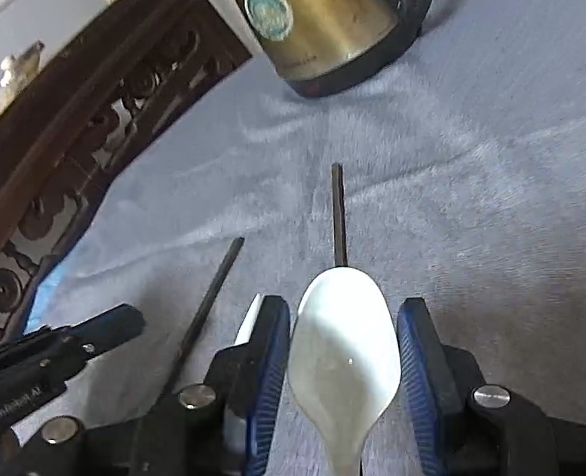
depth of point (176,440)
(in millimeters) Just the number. 71
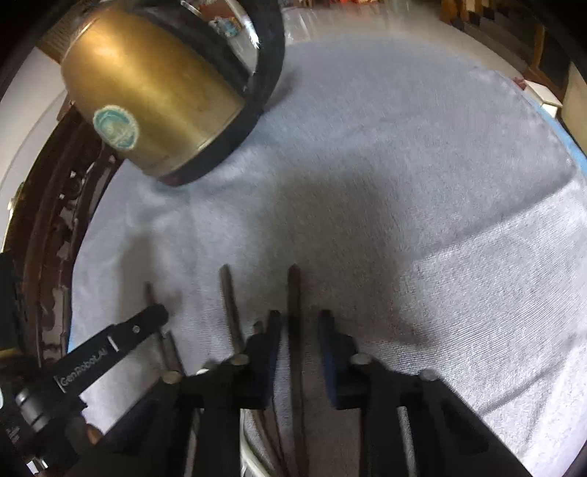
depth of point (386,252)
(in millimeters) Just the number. 123
